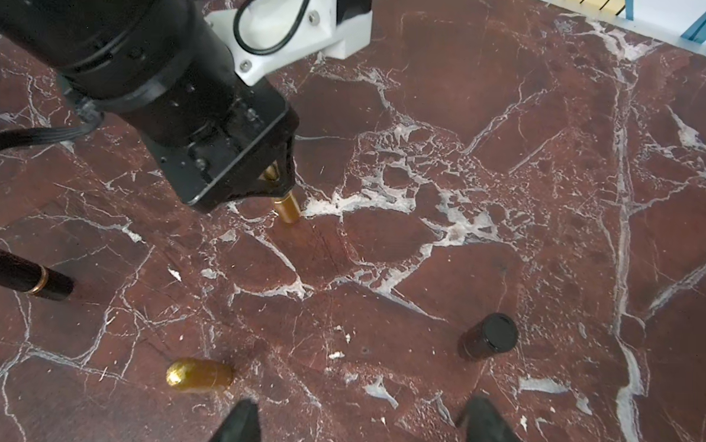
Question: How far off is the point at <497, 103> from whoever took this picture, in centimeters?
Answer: about 37.0 centimeters

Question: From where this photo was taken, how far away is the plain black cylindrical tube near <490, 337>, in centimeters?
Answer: about 22.5 centimeters

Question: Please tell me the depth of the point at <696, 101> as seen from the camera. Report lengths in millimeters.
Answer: about 360 millimeters

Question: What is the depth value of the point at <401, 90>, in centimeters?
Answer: about 38.1 centimeters

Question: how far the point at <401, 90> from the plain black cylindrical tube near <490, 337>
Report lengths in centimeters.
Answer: about 23.8 centimeters

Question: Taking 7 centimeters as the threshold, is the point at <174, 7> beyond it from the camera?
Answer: yes

